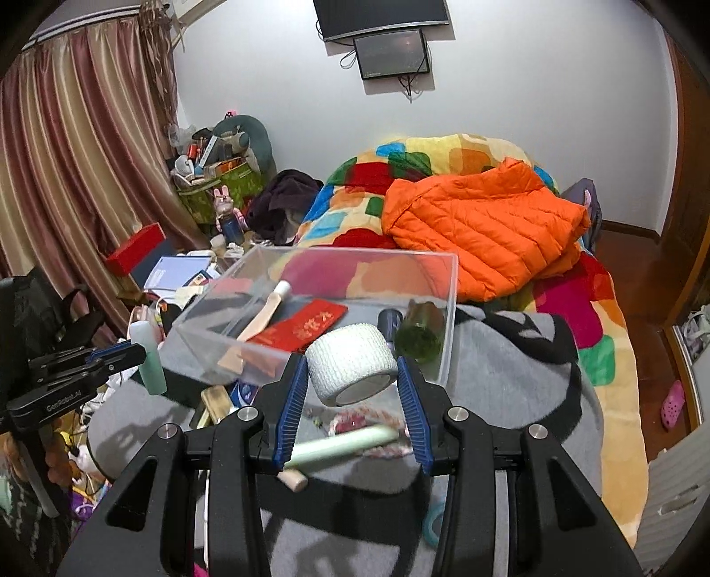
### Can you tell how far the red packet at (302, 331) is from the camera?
The red packet at (302, 331) lies at roughly 0.299 metres from the camera.

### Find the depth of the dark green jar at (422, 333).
The depth at the dark green jar at (422, 333) is 0.220 metres.

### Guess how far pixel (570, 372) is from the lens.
The distance from the camera to pixel (570, 372) is 0.188 metres.

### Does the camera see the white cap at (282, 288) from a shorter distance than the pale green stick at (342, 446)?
no

